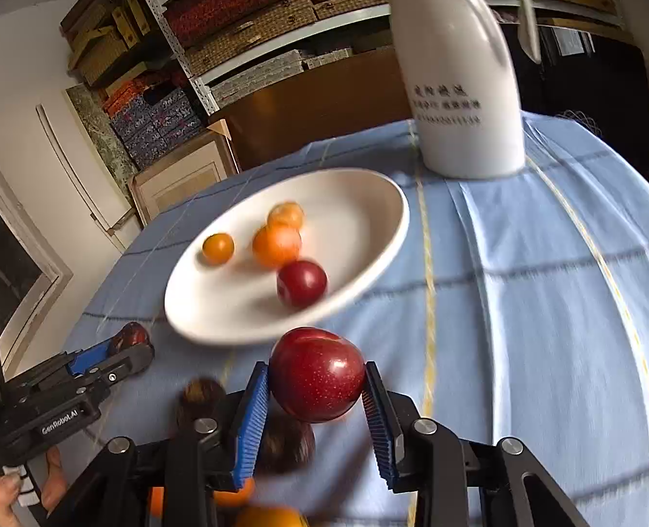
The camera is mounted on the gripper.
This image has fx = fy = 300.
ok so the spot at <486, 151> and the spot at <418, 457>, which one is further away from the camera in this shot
spot at <486, 151>
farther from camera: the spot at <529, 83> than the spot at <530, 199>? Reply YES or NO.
YES
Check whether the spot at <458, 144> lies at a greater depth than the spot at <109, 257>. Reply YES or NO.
NO
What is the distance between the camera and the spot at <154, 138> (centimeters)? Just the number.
123.4
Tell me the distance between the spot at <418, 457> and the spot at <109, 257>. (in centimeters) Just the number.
155.9
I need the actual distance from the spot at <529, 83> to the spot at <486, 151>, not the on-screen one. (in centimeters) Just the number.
85.5
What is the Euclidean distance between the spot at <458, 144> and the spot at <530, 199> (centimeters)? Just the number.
9.7
